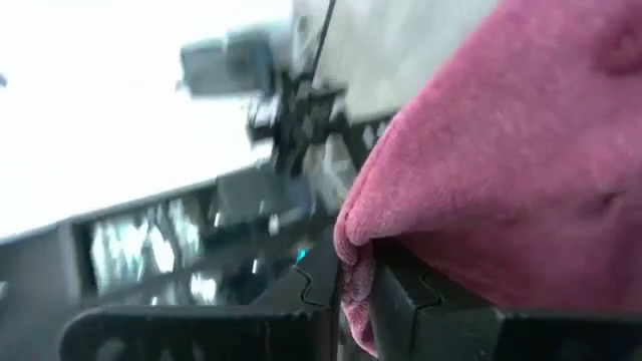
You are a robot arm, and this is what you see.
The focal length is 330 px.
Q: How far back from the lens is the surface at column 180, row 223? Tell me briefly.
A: Roughly 3.66 meters.
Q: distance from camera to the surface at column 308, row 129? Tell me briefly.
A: Roughly 0.75 meters from the viewpoint.
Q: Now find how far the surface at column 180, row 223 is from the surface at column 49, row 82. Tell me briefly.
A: I'd say 1.78 meters.
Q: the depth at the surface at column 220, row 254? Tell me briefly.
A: About 3.71 meters.
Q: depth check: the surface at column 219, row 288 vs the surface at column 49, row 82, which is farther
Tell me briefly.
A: The farther one is the surface at column 219, row 288.
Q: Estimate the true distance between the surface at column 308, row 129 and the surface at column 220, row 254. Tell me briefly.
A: Approximately 3.31 meters.
